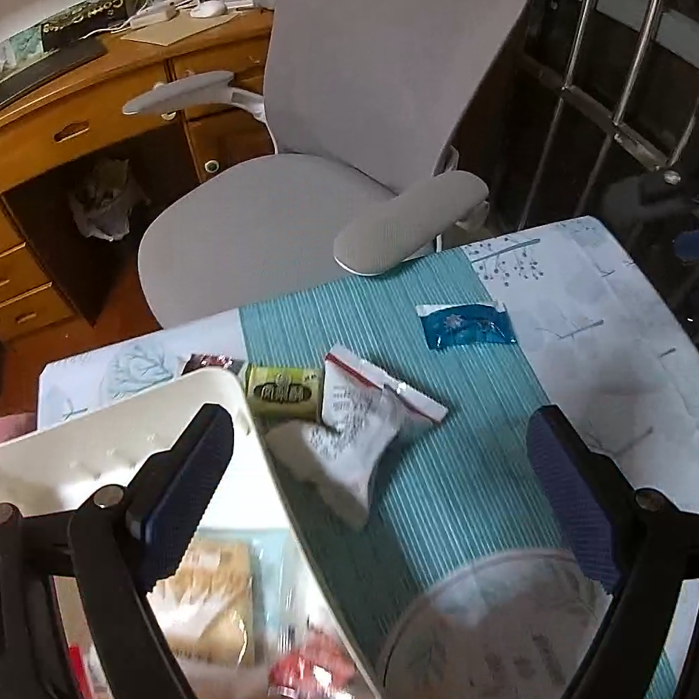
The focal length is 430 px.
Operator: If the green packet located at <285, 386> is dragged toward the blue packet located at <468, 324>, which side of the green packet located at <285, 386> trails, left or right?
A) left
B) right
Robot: A
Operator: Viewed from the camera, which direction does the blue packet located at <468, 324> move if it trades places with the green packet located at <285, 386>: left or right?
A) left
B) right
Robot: A
